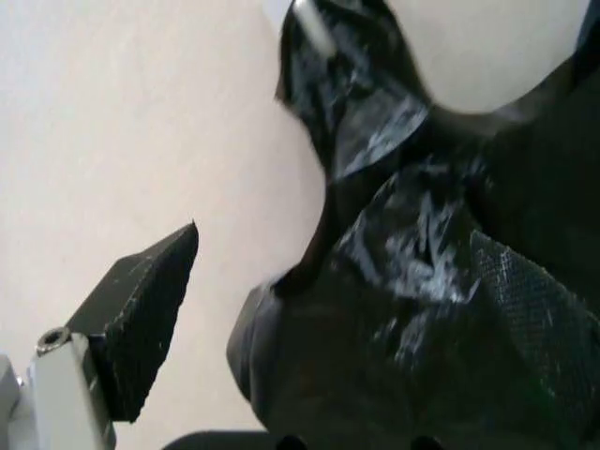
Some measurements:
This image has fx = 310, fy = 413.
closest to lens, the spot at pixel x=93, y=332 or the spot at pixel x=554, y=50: the spot at pixel x=93, y=332
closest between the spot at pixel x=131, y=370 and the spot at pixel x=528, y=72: the spot at pixel x=131, y=370
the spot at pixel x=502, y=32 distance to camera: 131 millimetres
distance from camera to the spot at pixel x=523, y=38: 130 millimetres
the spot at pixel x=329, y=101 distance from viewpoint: 138 millimetres
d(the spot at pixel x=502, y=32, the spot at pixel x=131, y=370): 168 millimetres
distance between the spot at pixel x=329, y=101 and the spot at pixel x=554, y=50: 98 millimetres
